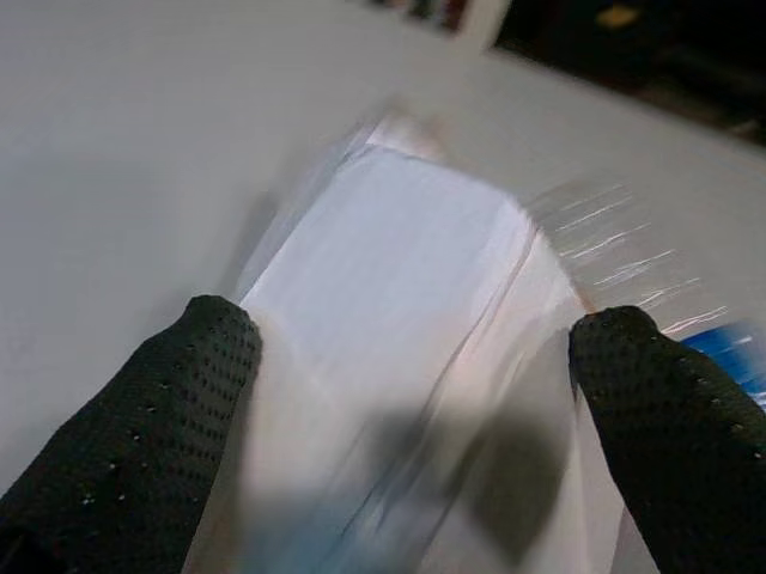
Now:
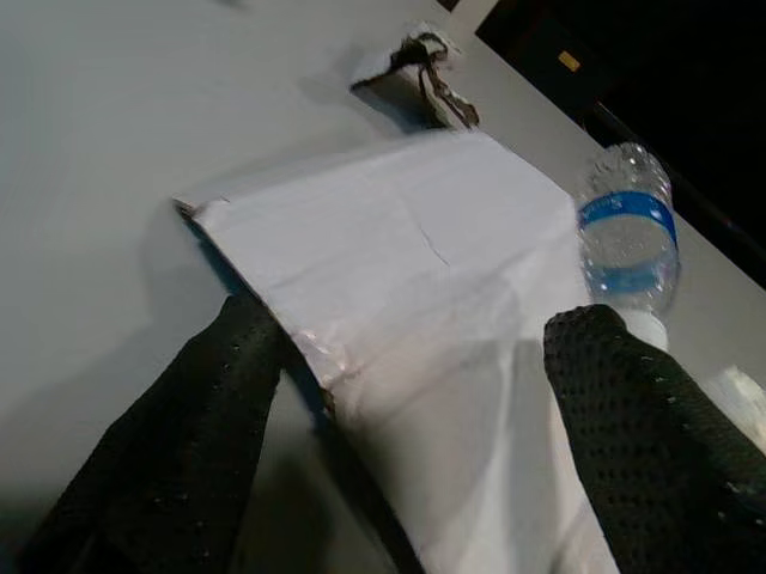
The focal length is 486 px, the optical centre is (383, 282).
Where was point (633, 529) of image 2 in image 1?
on the gripper
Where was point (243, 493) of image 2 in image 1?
on the gripper
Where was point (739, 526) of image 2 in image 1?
on the gripper
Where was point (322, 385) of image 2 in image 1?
out of view
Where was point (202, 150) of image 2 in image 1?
out of view
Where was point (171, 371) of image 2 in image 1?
on the gripper
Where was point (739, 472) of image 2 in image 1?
on the gripper
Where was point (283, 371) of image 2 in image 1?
on the gripper
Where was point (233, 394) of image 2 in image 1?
on the gripper
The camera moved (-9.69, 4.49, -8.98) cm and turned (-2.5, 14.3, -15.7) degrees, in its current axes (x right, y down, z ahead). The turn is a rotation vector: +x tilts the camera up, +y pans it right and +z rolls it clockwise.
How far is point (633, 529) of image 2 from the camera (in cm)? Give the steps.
Same point in image 1: it moves with the camera, so can't triangulate
Depth ~ 6.8 cm
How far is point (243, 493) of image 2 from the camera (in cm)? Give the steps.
Same point in image 1: it moves with the camera, so can't triangulate
Depth ~ 7.2 cm
